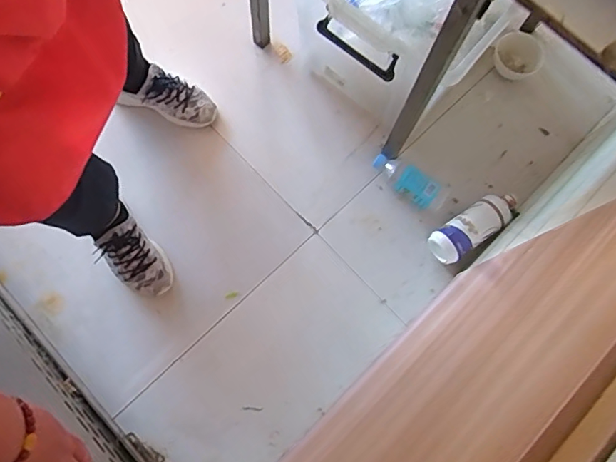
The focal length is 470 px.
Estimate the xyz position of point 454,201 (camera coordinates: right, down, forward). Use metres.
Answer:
(0.341, -0.069, 1.083)

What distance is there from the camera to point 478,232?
981 millimetres

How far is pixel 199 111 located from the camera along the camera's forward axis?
1078 mm

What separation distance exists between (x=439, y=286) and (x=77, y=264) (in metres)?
0.796

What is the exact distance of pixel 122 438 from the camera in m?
0.793

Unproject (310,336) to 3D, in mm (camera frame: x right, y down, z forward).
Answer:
(5, 228, 1002)

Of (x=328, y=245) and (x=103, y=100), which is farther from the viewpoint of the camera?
(x=328, y=245)

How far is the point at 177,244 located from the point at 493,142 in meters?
0.806

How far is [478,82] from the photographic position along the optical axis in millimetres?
1205

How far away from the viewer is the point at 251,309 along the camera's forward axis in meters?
1.020

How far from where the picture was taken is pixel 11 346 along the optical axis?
0.759 meters

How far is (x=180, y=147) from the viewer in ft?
3.582

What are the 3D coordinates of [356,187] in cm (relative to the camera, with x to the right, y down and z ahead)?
(11.3, -10.2, 107.9)

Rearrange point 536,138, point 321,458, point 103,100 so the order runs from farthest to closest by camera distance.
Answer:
point 536,138
point 321,458
point 103,100

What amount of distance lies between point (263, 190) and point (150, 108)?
1.065 ft

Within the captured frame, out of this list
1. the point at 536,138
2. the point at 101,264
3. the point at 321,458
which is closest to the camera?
the point at 321,458

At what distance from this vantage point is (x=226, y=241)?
1057mm

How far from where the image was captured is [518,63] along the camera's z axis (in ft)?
3.789

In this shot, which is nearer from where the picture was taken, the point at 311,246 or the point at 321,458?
the point at 321,458

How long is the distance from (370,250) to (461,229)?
0.201 m

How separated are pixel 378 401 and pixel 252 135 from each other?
695 mm

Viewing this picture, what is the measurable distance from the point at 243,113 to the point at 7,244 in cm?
61.9

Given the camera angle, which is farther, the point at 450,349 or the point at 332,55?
the point at 332,55
